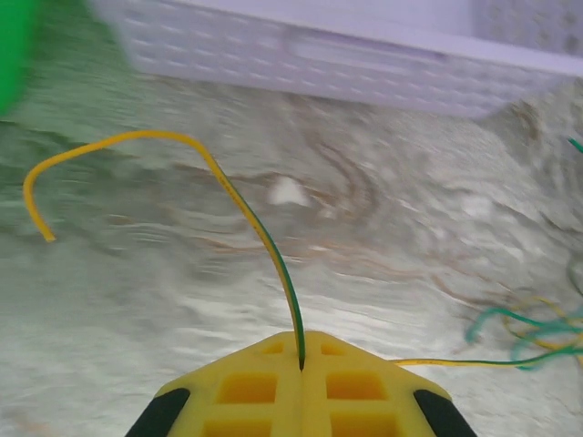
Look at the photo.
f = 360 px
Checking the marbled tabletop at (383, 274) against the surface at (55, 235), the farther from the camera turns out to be the marbled tabletop at (383, 274).
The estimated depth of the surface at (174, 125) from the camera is 0.204 m.
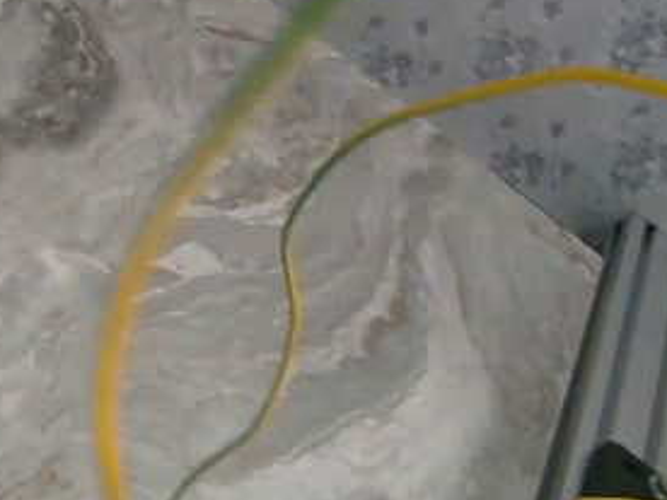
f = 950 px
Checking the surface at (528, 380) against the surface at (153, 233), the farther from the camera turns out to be the surface at (528, 380).
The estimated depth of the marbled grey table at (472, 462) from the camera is 0.479 m.
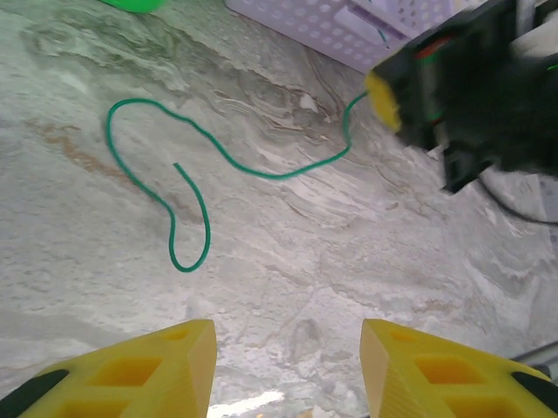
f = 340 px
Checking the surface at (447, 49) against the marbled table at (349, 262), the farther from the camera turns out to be the marbled table at (349, 262).
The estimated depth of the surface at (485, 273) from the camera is 0.473 m.
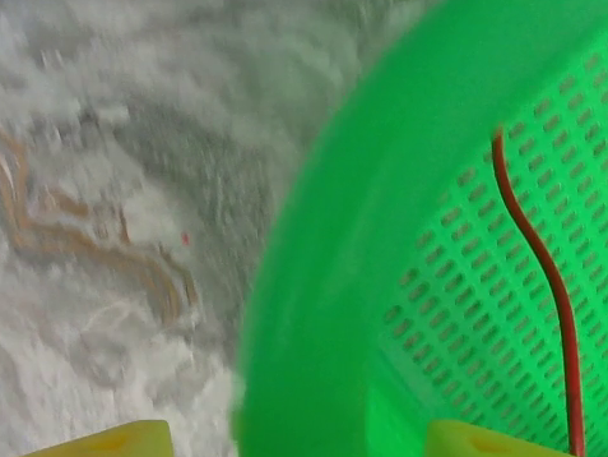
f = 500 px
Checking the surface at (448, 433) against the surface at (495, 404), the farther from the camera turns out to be the surface at (495, 404).
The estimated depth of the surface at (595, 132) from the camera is 0.176 m.
